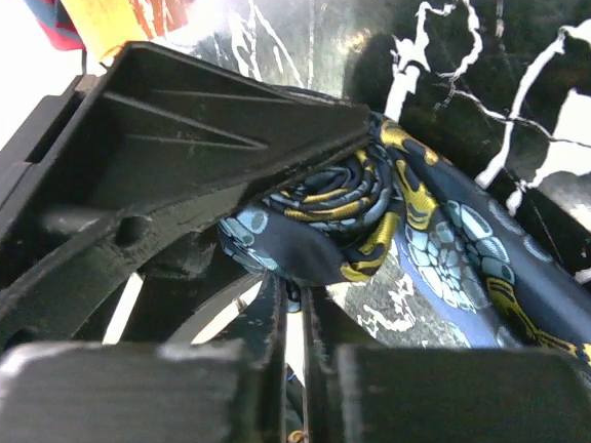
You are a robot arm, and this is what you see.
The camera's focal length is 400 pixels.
Input: Camera-to-spot at pixel (287,69) range (millimeters)?
Output: 168mm
Input: Tell me how far into the scene the spot at pixel (396,296) sits, measured from the camera. Measure in millimeters.
Output: 201mm
Input: Looking at this photo, is the spot at pixel (60,320) farther from the camera than the spot at pixel (433,288)?
Output: No
Input: what is distance of the spot at pixel (569,77) to the camera
Measure in millimeters.
Output: 75mm
Input: So how far away from us is the spot at pixel (522,99) in this picture (millimeters)?
Output: 86mm
Input: Measure the straight-line distance from the spot at pixel (396,296) to the spot at pixel (287,69). Measure in millimeters.
Output: 120mm
Input: Report the depth value at the spot at pixel (574,255). Measure in millimeters.
Output: 96mm
